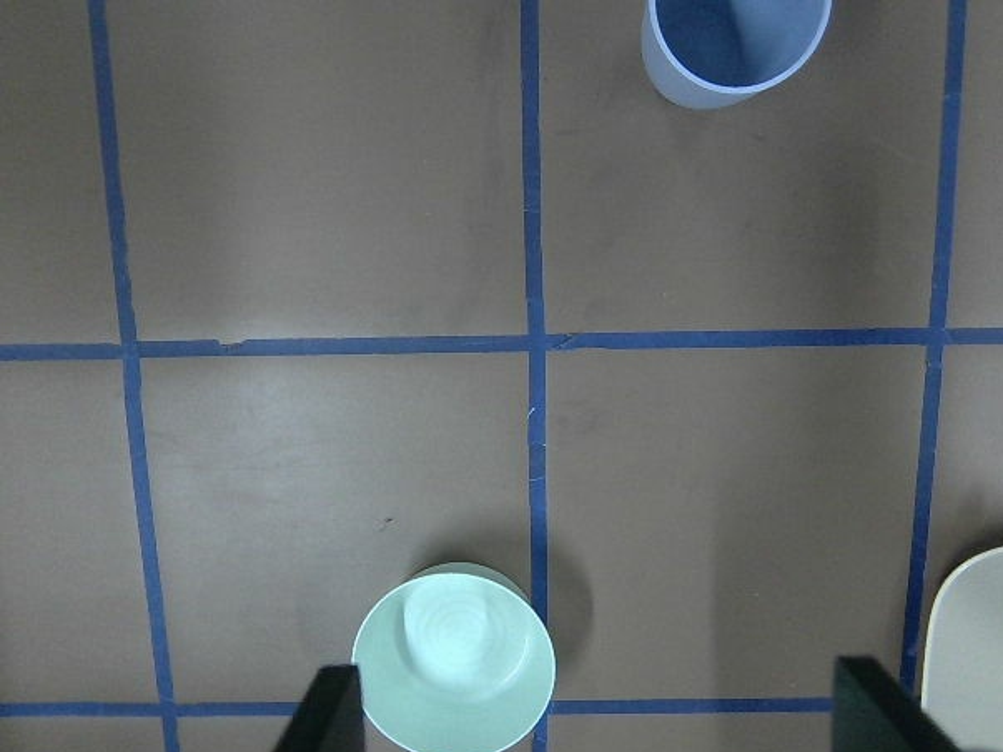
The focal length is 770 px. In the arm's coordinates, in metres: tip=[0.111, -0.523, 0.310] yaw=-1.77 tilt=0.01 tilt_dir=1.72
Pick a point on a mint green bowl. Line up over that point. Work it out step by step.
Mint green bowl: at (453, 653)
Spot straight below the gripper: (563, 435)
Gap right in the image ≈ -0.073 m
Gap up in the image ≈ -0.141 m
Image right, in the arm's axes = (cos(yaw), sin(yaw)) = (cos(-1.77), sin(-1.77)) = (-0.198, -0.980)
Image up, in the arm's axes = (-sin(yaw), cos(yaw)) = (0.980, -0.198)
Move = gap right × image right + gap up × image up = -0.073 × (-0.198, -0.980) + (-0.141) × (0.980, -0.198) = (-0.124, 0.099) m
New position = tip + move = (0.111, -0.523) + (-0.124, 0.099) = (-0.013, -0.424) m
Distance to move = √((-0.124)² + 0.099²) = 0.159 m
Lined up to begin with (within 0.02 m)? 0.159 ≥ 0.02, so no
